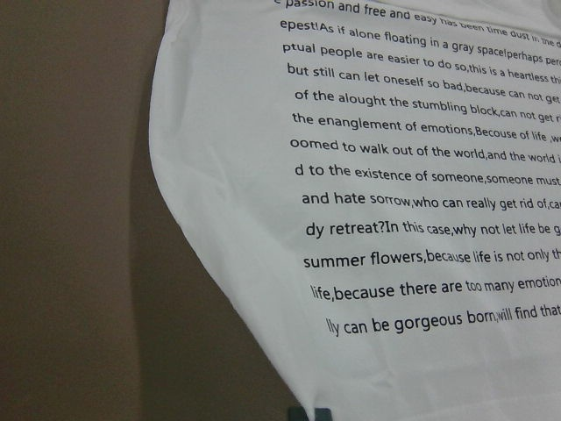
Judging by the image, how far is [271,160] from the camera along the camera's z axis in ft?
0.962

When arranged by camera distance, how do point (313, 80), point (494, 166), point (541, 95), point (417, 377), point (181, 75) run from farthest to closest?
point (541, 95), point (494, 166), point (313, 80), point (181, 75), point (417, 377)

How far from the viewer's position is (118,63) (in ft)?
0.948

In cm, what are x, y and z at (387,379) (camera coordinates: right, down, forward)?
(7.0, 10.9, 26.6)

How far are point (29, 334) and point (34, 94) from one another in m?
0.152

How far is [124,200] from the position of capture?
260 millimetres

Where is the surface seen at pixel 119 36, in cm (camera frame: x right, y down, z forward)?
(-11.7, -12.8, 29.6)

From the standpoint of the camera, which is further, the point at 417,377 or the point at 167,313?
the point at 417,377

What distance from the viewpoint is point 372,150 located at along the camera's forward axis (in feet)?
1.053

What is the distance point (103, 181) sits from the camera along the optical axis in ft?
0.854

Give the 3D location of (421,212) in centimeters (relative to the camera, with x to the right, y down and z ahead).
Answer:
(10.8, 0.0, 31.5)

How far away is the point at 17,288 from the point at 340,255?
19.8 cm

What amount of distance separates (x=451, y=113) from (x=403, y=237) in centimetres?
13.1

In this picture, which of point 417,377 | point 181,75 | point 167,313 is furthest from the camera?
point 181,75

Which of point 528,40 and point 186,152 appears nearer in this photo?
point 186,152

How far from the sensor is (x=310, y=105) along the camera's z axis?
0.318 meters

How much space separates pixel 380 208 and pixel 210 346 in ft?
0.501

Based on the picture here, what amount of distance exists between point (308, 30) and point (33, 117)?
21.8 centimetres

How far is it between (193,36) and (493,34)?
295 millimetres

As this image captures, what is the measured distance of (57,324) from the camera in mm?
228

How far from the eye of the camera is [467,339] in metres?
0.290

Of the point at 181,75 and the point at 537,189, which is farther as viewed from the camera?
the point at 537,189

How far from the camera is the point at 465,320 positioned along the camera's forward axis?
0.962 feet
